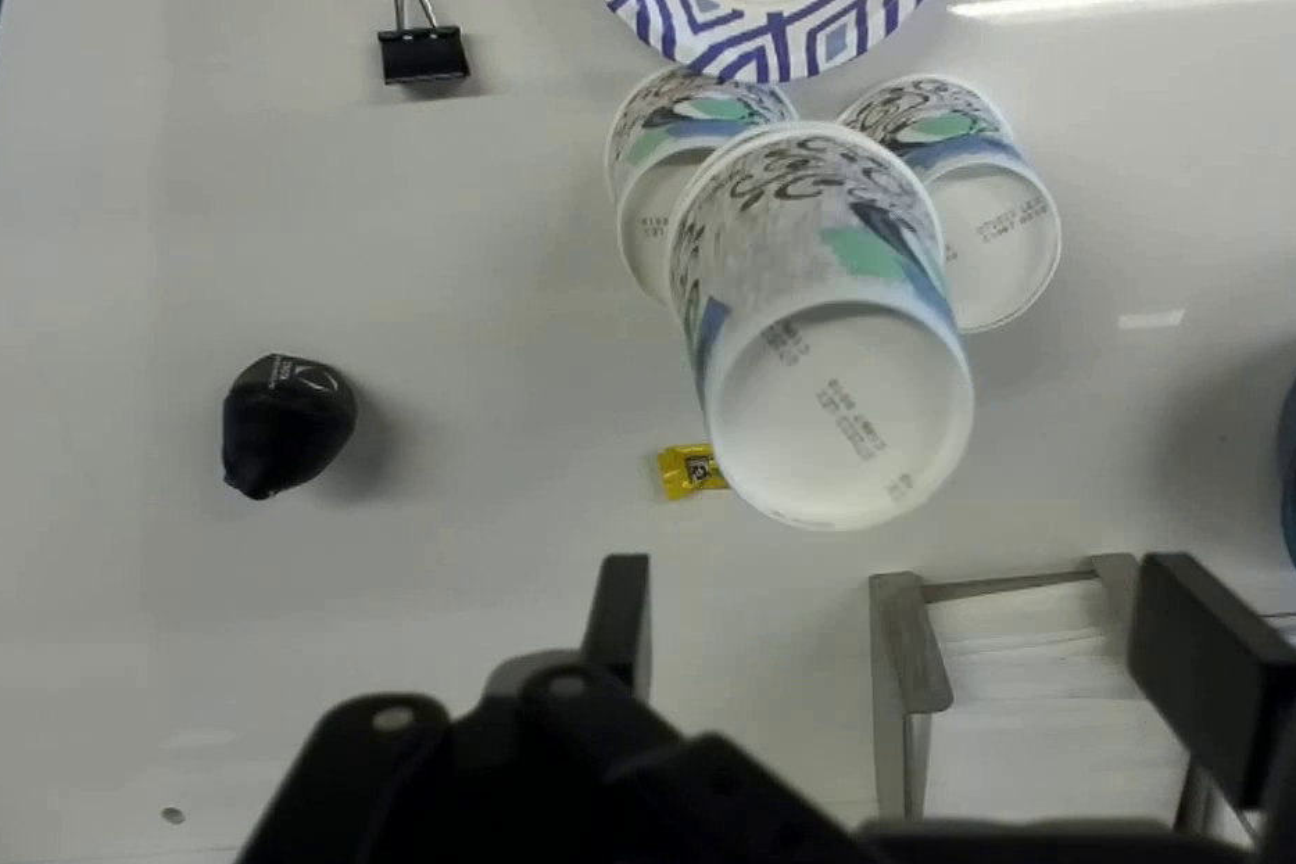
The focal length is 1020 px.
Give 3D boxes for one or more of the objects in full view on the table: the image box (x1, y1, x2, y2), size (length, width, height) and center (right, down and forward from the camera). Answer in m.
1. black plastic object: [222, 354, 358, 499]; [0.052, 0.052, 0.057]; [-0.159, -0.008, 0.480] m

